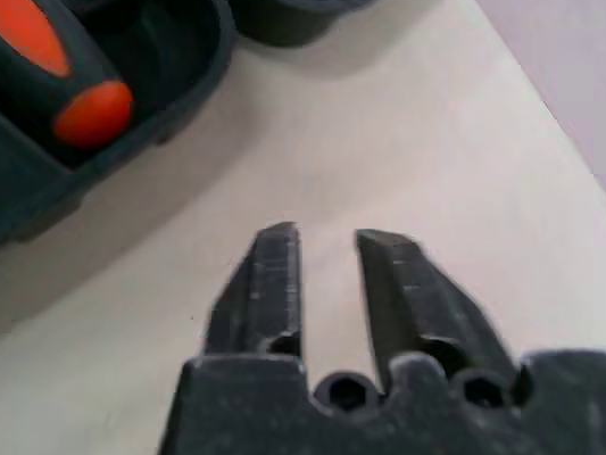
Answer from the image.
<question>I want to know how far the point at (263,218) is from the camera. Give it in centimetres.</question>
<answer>Around 14.4 centimetres.</answer>
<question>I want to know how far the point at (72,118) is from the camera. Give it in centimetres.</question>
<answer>Around 11.2 centimetres.</answer>
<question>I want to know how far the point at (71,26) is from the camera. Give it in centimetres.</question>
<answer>Around 11.7 centimetres.</answer>
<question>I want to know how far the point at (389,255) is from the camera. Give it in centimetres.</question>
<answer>Around 8.8 centimetres.</answer>
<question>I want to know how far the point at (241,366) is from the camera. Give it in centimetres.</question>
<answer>Around 6.2 centimetres.</answer>
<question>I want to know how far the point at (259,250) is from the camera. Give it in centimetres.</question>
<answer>Around 9.1 centimetres.</answer>
